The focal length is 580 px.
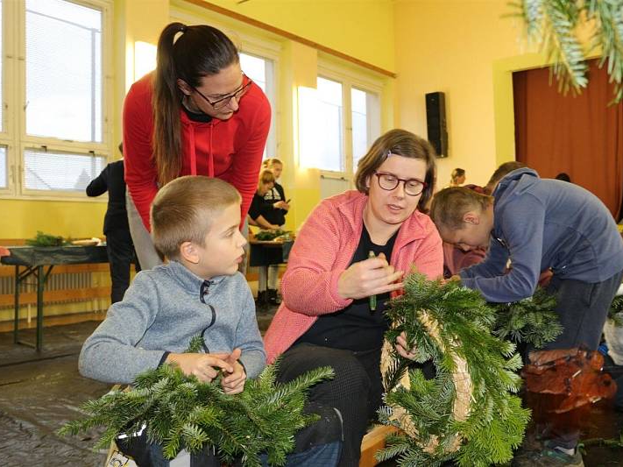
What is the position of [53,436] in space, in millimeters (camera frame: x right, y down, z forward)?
(-1185, 932, 2660)

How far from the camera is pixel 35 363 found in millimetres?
4184

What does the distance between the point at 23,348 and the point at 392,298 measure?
13.1 ft

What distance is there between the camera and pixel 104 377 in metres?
1.34

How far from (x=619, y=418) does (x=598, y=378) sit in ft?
2.34

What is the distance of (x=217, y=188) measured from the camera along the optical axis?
1.60 metres

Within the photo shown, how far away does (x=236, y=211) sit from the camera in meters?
1.63

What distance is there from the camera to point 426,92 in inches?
429

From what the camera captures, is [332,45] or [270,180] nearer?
[270,180]

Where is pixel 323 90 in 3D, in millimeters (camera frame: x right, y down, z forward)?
(213, -2476, 10014)

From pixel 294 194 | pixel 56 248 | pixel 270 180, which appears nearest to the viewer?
pixel 56 248

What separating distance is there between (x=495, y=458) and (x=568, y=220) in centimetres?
129

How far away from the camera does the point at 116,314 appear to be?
144 cm

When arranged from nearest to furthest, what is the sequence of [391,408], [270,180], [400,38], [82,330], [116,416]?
[116,416]
[391,408]
[82,330]
[270,180]
[400,38]

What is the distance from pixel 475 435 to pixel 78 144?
240 inches

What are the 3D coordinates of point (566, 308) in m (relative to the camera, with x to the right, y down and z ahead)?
(1.03, 0.30, 2.32)

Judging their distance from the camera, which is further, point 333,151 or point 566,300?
point 333,151

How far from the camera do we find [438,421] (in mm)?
1489

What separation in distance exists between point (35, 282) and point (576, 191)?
553 centimetres

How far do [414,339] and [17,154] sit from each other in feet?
18.4

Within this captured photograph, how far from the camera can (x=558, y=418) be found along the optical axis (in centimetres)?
216

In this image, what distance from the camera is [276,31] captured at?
869cm

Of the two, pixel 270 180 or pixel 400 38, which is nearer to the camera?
pixel 270 180
